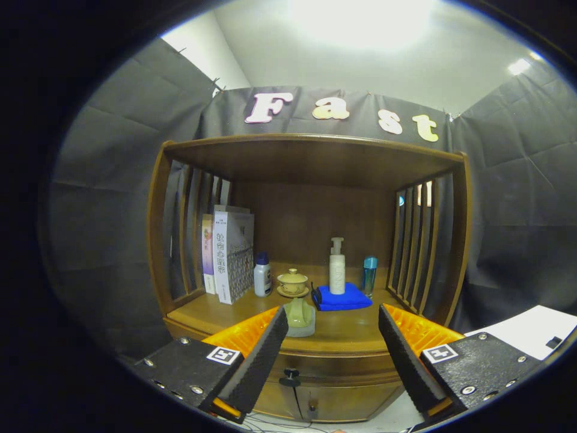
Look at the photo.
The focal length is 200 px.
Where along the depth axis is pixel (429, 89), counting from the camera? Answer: 1188 millimeters
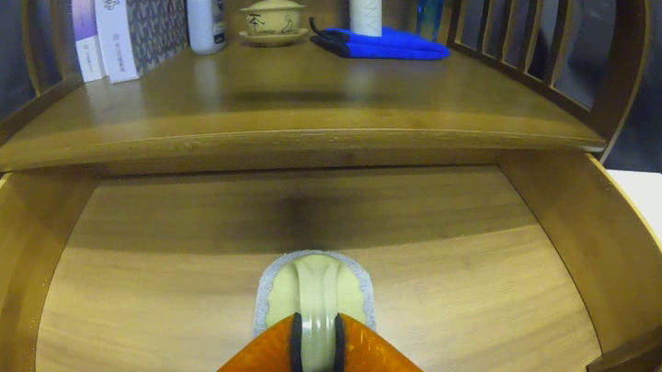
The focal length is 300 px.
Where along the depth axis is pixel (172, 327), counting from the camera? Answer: 169 millimeters
